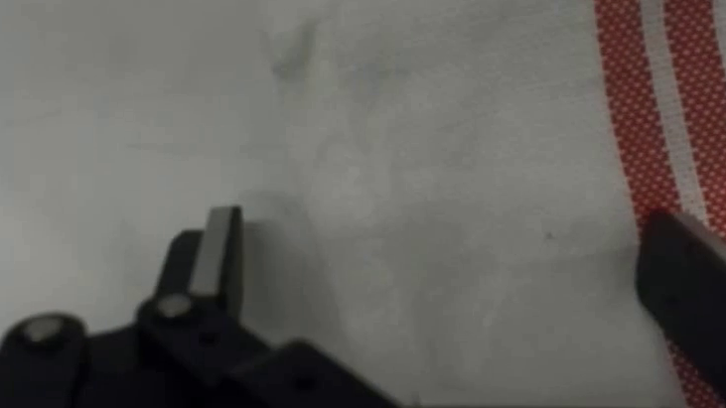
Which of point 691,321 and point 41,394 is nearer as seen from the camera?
point 41,394

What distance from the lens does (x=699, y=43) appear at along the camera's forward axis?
161 millimetres

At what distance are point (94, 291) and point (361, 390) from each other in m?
0.094

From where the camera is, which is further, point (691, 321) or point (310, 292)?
point (310, 292)

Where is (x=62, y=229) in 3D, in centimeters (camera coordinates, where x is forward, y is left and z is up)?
(16.1, 6.8, -0.6)

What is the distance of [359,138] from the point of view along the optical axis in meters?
0.161

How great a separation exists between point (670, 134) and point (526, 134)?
0.102 feet

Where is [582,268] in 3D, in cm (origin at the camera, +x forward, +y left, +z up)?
(16.9, -4.9, -1.4)

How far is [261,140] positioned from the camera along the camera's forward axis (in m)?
0.160

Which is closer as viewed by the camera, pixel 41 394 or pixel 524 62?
pixel 41 394

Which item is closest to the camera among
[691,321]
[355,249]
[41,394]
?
[41,394]

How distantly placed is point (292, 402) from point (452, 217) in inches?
3.27

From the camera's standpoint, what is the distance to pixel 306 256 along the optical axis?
165 mm

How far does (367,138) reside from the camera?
16.1 cm

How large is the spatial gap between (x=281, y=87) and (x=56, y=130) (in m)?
0.051

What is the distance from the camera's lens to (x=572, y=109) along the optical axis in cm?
16.2

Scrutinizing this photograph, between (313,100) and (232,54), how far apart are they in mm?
20

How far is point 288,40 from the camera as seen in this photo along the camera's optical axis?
156 mm

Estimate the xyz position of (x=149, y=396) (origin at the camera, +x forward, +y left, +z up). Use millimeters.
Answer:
(112, 33, -29)

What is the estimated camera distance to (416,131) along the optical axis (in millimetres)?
161

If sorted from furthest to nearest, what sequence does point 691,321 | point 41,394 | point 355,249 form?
point 355,249 > point 691,321 > point 41,394

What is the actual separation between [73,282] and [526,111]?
10.8 centimetres

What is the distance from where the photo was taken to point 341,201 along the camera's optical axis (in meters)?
0.163
